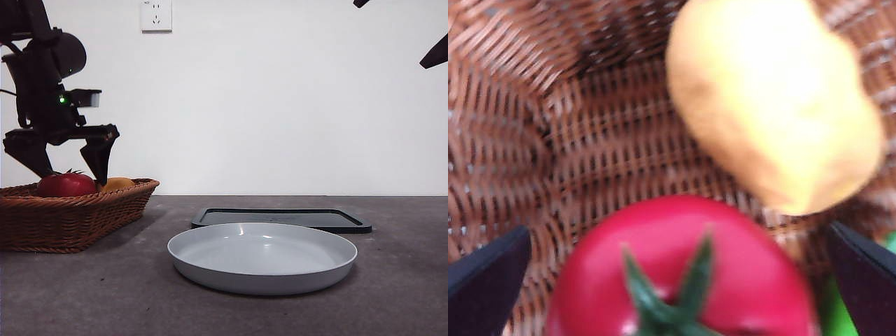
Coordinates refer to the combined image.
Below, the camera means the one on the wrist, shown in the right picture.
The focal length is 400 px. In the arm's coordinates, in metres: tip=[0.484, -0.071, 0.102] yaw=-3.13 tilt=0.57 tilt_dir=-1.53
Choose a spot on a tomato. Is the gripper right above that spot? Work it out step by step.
Tomato: pixel (679, 280)
Where the gripper would land: (683, 235)
Error right in the image ≈ -0.001 m
Error up in the image ≈ -0.012 m
Image right, in the arm's axes = (cos(yaw), sin(yaw)) = (cos(-3.13), sin(-3.13)) = (-1.000, -0.012)
Image up, in the arm's axes = (-sin(yaw), cos(yaw)) = (0.012, -1.000)
Move = error right * image right + error up * image up = -0.001 * (-1.000, -0.012) + (-0.012) * (0.012, -1.000) = (0.001, 0.012) m
Goal = tip + move = (0.484, -0.071) + (0.001, 0.012) = (0.485, -0.059) m
Length of the move = sqrt(0.001^2 + 0.012^2) = 0.012 m
Lined up (within 0.02 m)? 0.012 < 0.02, so yes
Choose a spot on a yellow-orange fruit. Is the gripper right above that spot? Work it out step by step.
Yellow-orange fruit: pixel (772, 86)
Where the gripper would land: (683, 235)
Error right in the image ≈ 0.030 m
Error up in the image ≈ 0.048 m
Image right, in the arm's axes = (cos(yaw), sin(yaw)) = (cos(-3.13), sin(-3.13)) = (-1.000, -0.012)
Image up, in the arm's axes = (-sin(yaw), cos(yaw)) = (0.012, -1.000)
Move = error right * image right + error up * image up = 0.030 * (-1.000, -0.012) + 0.048 * (0.012, -1.000) = (-0.029, -0.048) m
Goal = tip + move = (0.484, -0.071) + (-0.029, -0.048) = (0.455, -0.119) m
Length of the move = sqrt((-0.029)^2 + (-0.048)^2) = 0.056 m
Lined up (within 0.02 m)? 0.056 >= 0.02, so no
